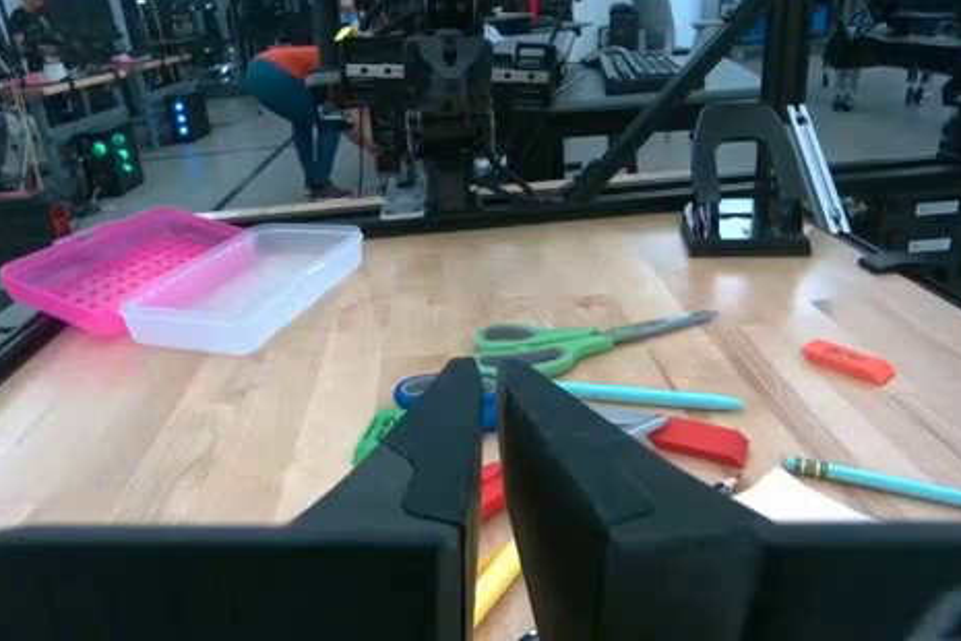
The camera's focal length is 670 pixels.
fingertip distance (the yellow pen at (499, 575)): 0.206 m
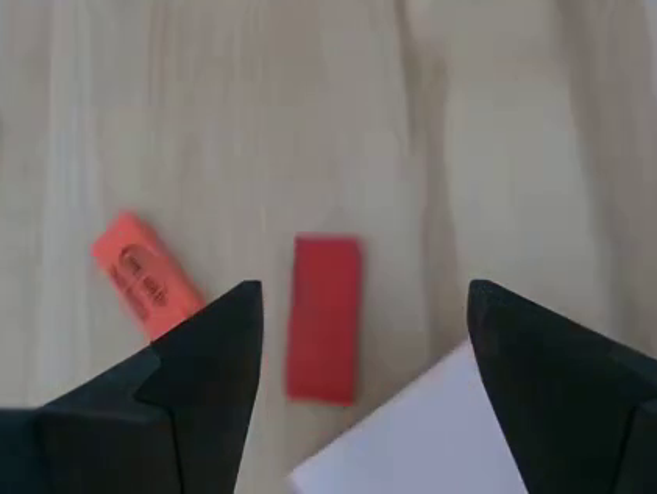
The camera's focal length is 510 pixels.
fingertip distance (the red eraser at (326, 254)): 0.049 m
